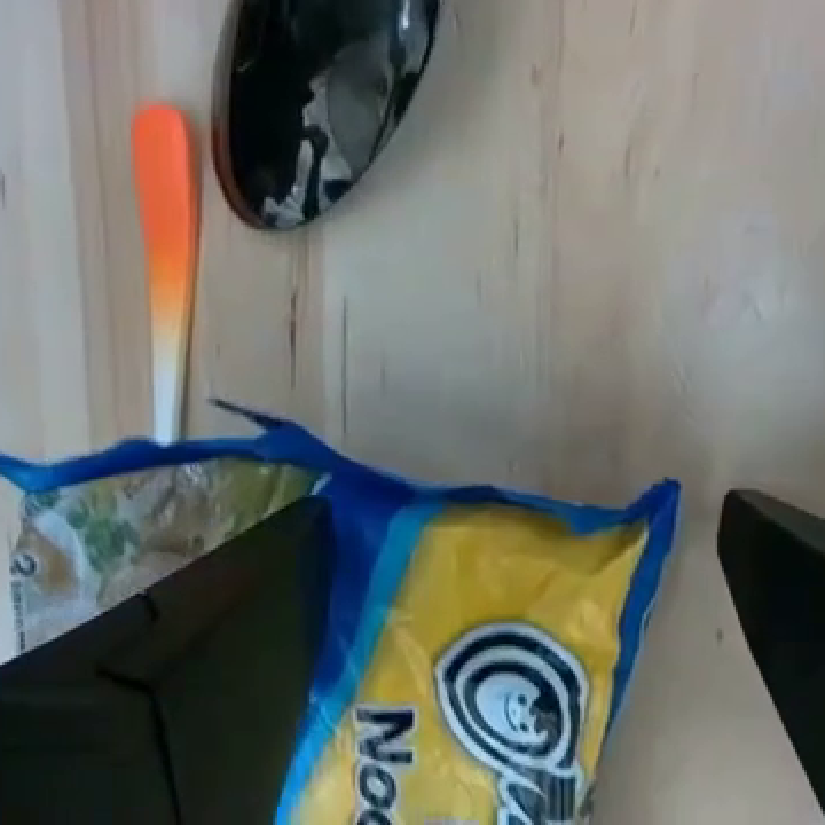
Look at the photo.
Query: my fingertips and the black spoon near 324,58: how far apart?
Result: 3 inches away.
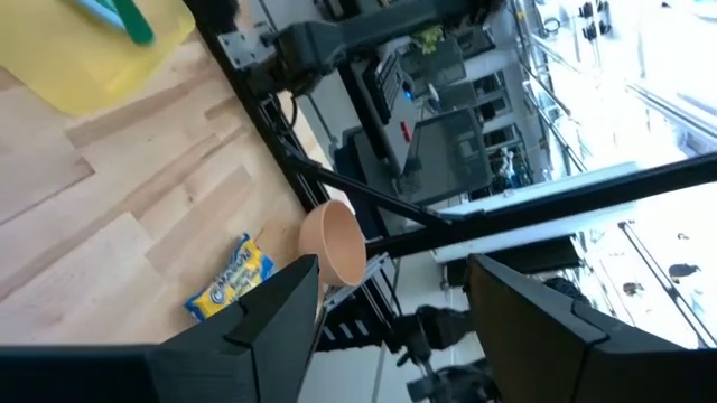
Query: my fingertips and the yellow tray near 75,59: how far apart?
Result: 16 inches away.
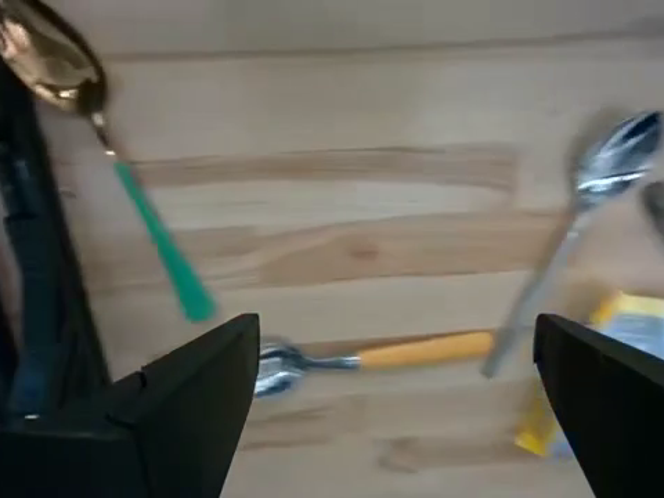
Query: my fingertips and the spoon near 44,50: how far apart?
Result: 10 inches away.
